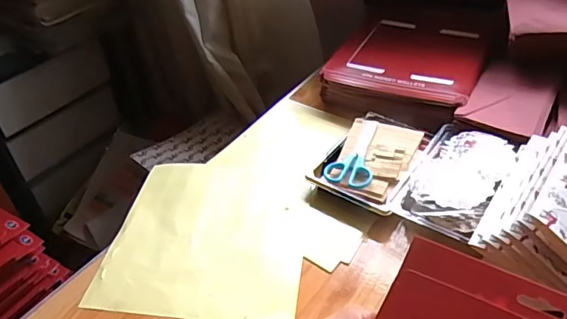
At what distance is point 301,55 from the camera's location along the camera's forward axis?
1.124m

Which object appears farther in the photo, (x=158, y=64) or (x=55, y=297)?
(x=158, y=64)

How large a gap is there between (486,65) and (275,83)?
0.578 m

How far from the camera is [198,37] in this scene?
94.8cm

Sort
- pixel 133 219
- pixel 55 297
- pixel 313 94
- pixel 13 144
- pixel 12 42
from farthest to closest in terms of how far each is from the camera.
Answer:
pixel 13 144 > pixel 12 42 > pixel 313 94 > pixel 133 219 > pixel 55 297

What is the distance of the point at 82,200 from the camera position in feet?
3.842

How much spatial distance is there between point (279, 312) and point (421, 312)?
0.500 feet

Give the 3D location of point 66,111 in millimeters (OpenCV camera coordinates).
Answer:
(-519, -116, 1118)

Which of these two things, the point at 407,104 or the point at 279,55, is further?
the point at 279,55

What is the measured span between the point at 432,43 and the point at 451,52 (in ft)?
0.135

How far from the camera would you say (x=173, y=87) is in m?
1.246

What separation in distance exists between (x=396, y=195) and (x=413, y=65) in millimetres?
247

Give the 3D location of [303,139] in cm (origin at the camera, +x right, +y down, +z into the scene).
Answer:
(2.7, -2.7, 63.8)

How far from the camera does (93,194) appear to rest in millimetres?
1191

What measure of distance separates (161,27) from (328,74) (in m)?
0.638

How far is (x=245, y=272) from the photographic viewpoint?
47.7cm

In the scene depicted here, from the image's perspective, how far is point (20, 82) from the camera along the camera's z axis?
0.984 meters

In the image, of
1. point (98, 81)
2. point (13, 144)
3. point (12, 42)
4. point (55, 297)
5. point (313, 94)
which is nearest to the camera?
point (55, 297)

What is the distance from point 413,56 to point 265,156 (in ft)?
0.913

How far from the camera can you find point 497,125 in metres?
0.573

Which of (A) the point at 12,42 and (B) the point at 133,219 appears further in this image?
(A) the point at 12,42

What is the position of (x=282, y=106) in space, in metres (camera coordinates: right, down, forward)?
(-0.002, -0.080, 0.706)

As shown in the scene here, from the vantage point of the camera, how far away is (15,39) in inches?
37.02
